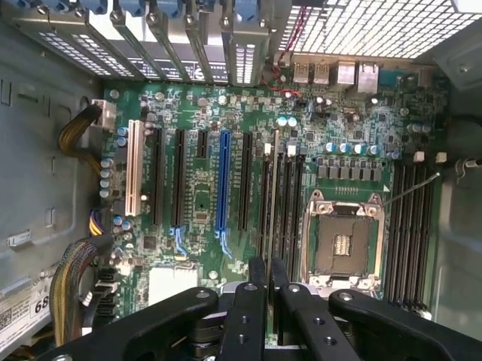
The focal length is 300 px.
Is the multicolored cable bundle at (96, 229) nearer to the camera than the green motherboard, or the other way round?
the multicolored cable bundle
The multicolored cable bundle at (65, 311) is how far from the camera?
approx. 7.8 inches
